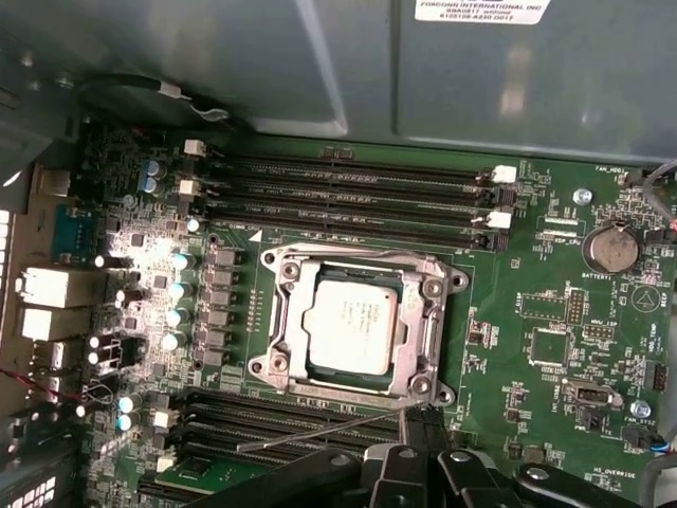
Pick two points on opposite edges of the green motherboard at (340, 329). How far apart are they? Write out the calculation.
True size ≈ 28.4 cm
Endpoints: (95, 316), (665, 348)
Size in the image = √((665 − 95)² + (348 − 316)²) = 571 px
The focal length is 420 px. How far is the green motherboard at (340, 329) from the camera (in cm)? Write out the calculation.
Distance from the camera = focal length × true size / size in the image = 420 × 28.4 / 571 = 20.9 cm
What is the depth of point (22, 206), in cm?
19.8
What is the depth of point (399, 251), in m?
0.201
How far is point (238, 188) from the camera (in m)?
0.216
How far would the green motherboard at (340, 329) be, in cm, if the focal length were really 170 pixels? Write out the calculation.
Distance from the camera = focal length × true size / size in the image = 170 × 28.4 / 571 = 8.5 cm
